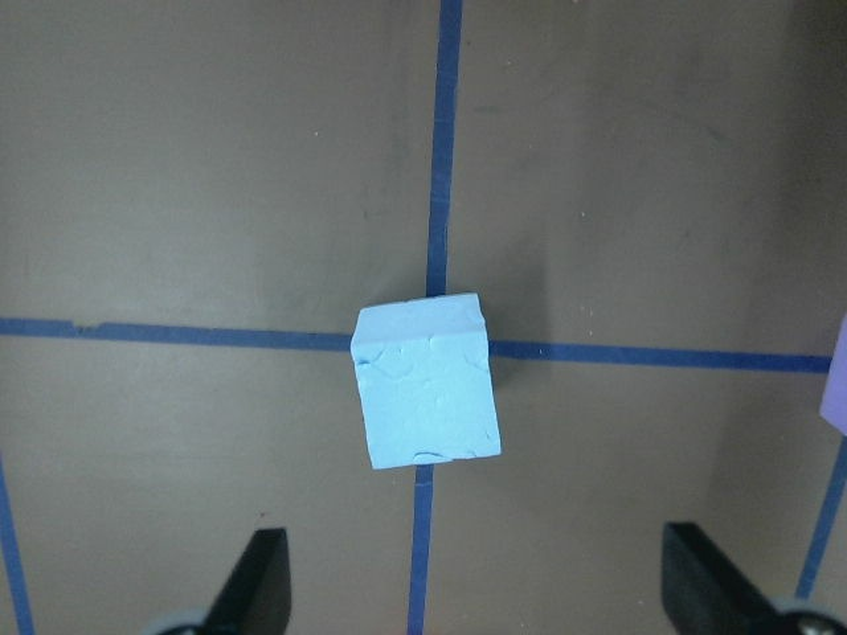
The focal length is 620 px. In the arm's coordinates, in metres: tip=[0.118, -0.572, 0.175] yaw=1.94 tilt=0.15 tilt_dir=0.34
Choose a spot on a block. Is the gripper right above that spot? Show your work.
Block: at (418, 351)
Going straight down, the gripper lands at: (454, 382)
Gap right in the image ≈ -0.014 m
Gap up in the image ≈ 0.015 m
Image right, in the arm's axes = (cos(yaw), sin(yaw)) = (cos(1.94), sin(1.94)) = (-0.361, 0.933)
Image up, in the arm's axes = (-sin(yaw), cos(yaw)) = (-0.933, -0.361)
Move = gap right × image right + gap up × image up = -0.014 × (-0.361, 0.933) + 0.015 × (-0.933, -0.361) = (-0.009, -0.018) m
New position = tip + move = (0.118, -0.572) + (-0.009, -0.018) = (0.109, -0.590) m
Distance to move = √((-0.009)² + (-0.018)²) = 0.02012 m
Lined up (within 0.02 m)? 0.02012 ≥ 0.02, so no
